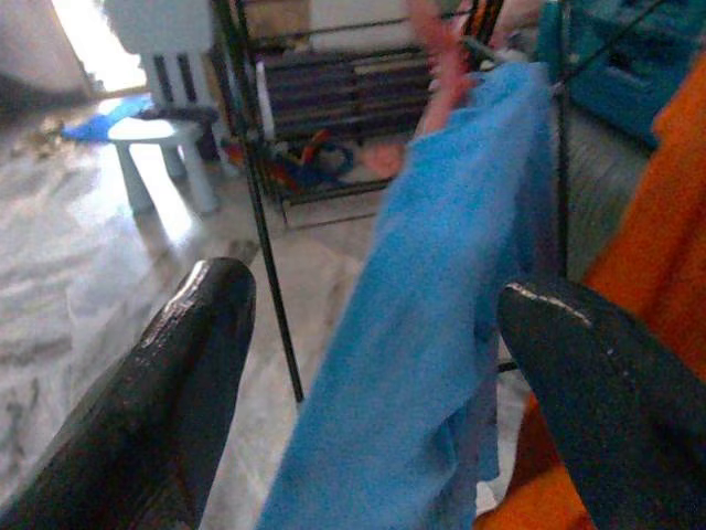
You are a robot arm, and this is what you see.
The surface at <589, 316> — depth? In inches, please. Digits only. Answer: 2.9
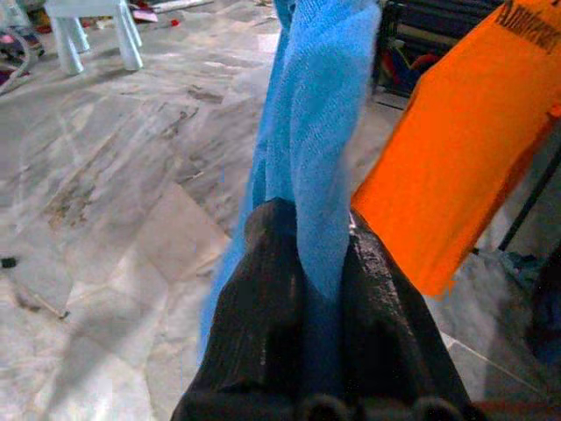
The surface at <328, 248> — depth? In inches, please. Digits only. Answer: 2.5
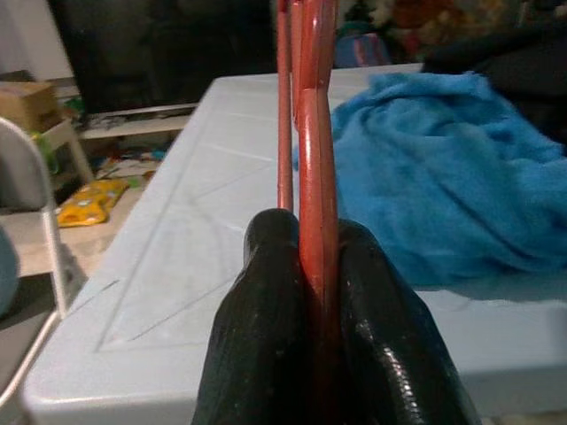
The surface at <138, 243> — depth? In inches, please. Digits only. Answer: 10.5
